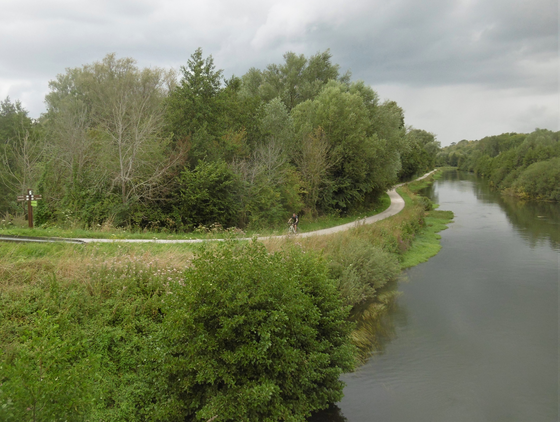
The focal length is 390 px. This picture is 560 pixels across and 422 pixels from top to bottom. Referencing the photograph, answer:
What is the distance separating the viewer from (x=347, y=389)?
9.04m

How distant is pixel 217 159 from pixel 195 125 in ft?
7.30

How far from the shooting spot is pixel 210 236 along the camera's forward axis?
45.5ft

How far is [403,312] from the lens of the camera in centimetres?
1356

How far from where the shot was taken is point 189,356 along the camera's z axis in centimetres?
603

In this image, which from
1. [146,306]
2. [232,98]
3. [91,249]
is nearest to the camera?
[146,306]

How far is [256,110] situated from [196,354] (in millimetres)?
21426

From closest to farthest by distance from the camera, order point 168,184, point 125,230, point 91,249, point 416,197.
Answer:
point 91,249, point 125,230, point 168,184, point 416,197

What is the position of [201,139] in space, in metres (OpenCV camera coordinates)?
(-3.93, -3.58, 19.36)

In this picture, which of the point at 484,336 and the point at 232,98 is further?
the point at 232,98

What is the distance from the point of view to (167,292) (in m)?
7.88

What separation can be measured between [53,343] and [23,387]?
1.09m

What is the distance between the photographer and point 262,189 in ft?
67.6

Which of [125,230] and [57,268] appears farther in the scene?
[125,230]

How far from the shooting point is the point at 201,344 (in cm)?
603

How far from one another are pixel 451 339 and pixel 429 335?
1.99 feet

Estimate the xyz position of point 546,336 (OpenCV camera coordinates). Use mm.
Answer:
(8324, 3932, 12086)

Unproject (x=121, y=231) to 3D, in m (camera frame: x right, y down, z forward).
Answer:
(-5.62, 0.72, 13.68)

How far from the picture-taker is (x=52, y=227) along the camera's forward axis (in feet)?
46.1

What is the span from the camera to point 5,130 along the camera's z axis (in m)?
30.1

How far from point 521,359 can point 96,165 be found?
57.3ft

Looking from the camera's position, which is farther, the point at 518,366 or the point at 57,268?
the point at 518,366

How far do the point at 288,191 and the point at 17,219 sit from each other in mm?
13042
